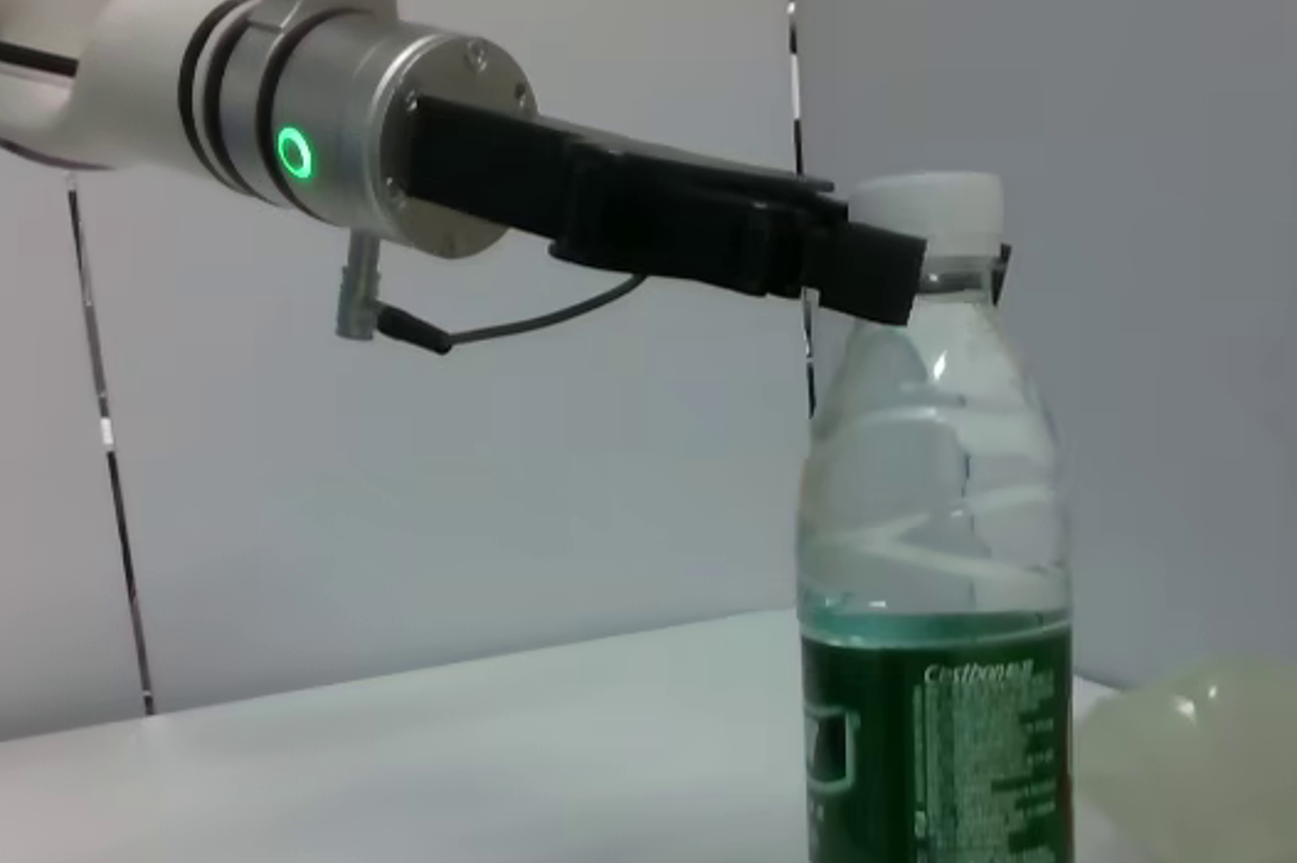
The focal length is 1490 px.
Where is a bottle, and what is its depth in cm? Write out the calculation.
Position in the image: (933, 516)
Edge pixels: (799, 597), (1068, 590)
Apparent size = sqrt((1068 - 799)**2 + (597 - 590)**2) = 269 px
Physical size ~ 6.0 cm
Depth = focal length * physical size / apparent size = 1490 * 6.0 / 269 = 33.2 cm
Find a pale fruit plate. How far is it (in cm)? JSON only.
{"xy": [1234, 768], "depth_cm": 51.1}
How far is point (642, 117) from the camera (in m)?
0.858
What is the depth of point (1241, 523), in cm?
63.7
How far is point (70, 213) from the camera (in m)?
0.743
